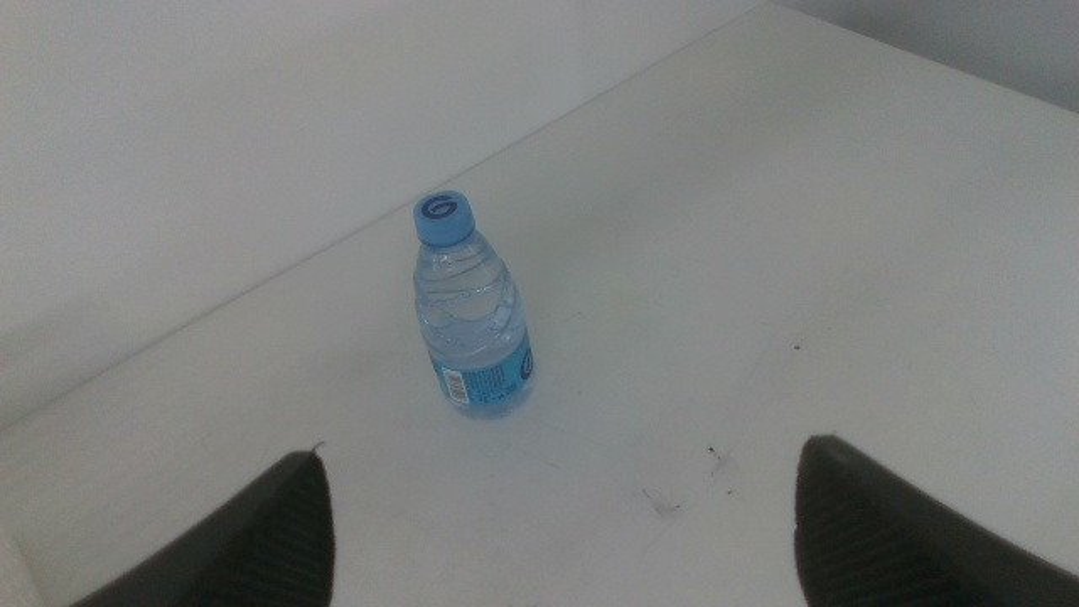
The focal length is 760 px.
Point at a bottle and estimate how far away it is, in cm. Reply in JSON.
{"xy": [469, 312], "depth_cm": 43.7}
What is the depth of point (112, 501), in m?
0.513
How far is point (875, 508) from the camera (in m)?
0.093
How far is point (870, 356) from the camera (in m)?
0.505
